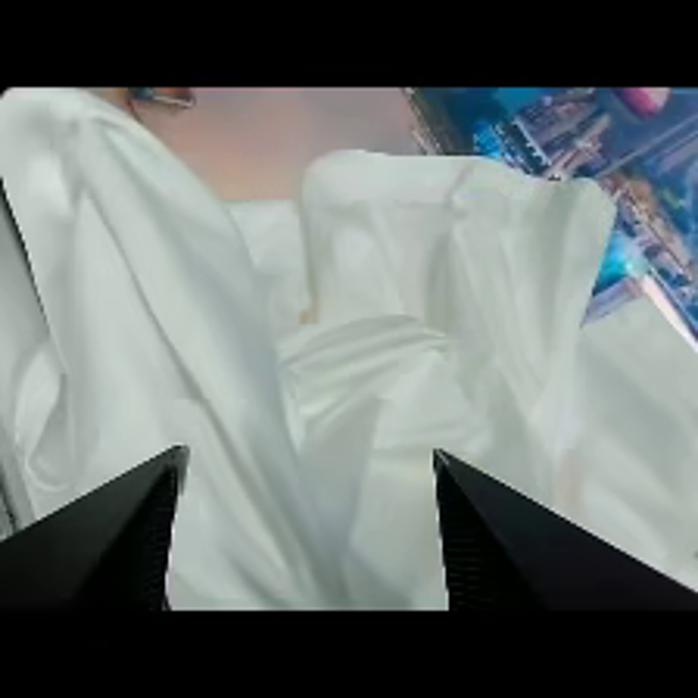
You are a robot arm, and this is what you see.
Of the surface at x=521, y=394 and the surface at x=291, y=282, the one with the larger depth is the surface at x=291, y=282.
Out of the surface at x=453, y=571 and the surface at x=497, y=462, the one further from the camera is the surface at x=497, y=462.
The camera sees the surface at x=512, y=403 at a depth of forty-seven centimetres.
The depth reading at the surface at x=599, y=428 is forty-seven centimetres.
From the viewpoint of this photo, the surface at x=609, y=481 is forty-six centimetres away.
